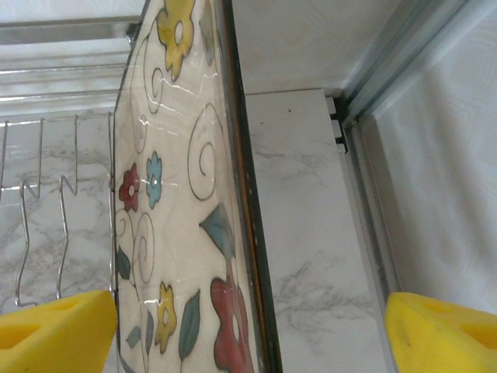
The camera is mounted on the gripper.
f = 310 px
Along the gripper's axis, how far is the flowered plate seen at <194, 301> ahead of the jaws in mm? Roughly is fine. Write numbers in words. twenty-four millimetres
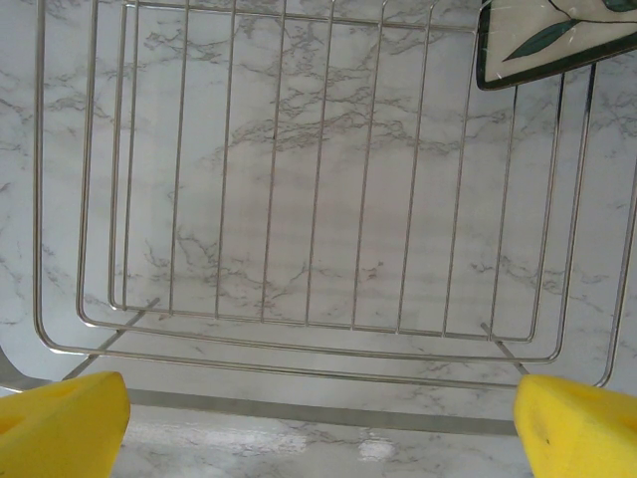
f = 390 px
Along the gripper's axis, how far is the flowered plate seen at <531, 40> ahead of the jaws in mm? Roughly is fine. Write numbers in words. one hundred sixty-eight millimetres
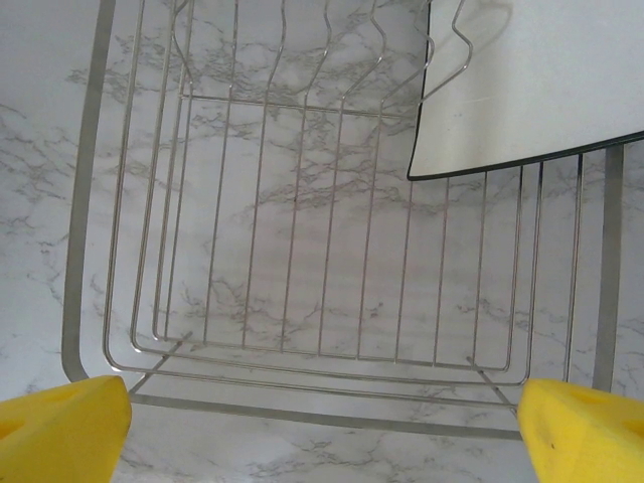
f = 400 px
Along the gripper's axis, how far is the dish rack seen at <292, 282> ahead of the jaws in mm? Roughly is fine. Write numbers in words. two hundred twenty-one millimetres
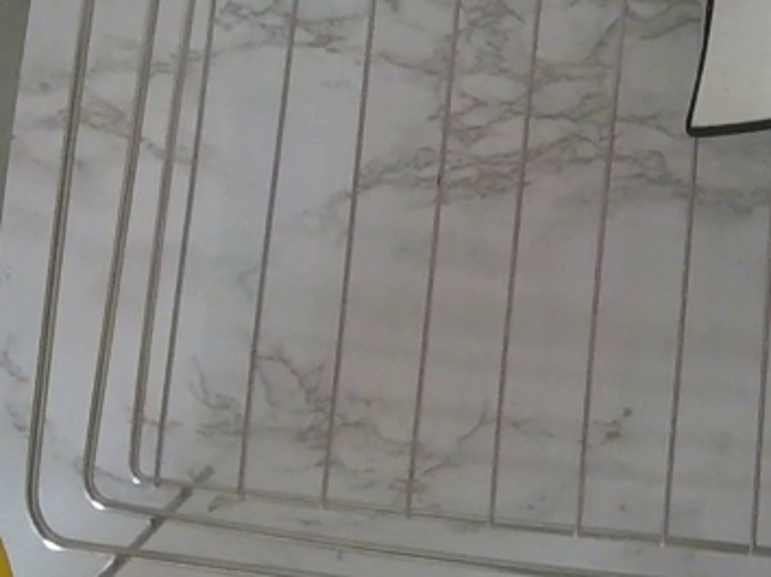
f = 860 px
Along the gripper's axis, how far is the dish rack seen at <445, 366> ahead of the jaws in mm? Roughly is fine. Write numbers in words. two hundred ten millimetres
